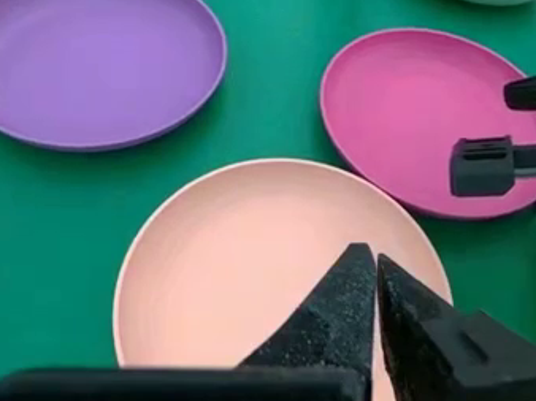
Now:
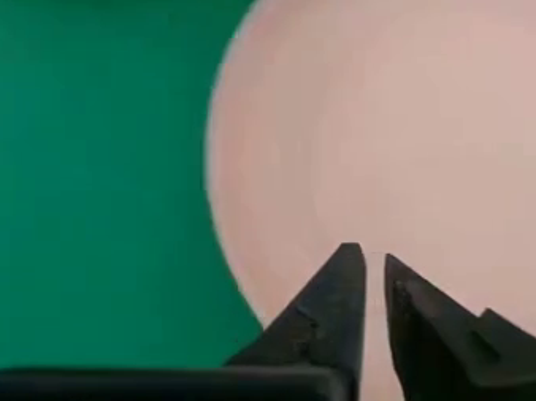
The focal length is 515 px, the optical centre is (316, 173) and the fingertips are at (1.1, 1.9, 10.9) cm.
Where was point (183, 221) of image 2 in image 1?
[91, 329]
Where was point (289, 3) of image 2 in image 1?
[187, 203]
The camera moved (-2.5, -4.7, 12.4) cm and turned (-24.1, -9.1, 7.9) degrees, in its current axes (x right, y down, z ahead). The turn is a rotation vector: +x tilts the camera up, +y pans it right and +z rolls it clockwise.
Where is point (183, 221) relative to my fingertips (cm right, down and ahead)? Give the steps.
In image 1: (91, 329)
Lens distortion: small
With the camera's turn undone = (91, 329) rotated by (24.1, 9.1, -7.9) degrees = (198, 127)
Shift in y = 127 - 221 = -94 px
Pixels from centre = 127 - 173 = -46 px
Depth = (focal length * move down - pixels from centre * move ahead) / shift = (515 * (-4.7) - (-46) * 12.4) / (-94) = (-2420.5 - (-570.4)) / (-94) = -1850.1 / (-94) = 19.7 cm
Right of the camera = (x - centre x) * depth / focal length = (183 - 316) * 19.7 / 515 = -5.1 cm
Down from the camera = (y - centre y) * depth / focal length = (221 - 173) * 19.7 / 515 = 1.8 cm
From the fingertips = (right, down, depth) - fingertips = (-5.1, 1.8, 19.7) - (1.1, 1.9, 10.9) = (-6.2, -0.1, 8.8) cm
Between the fingers? no
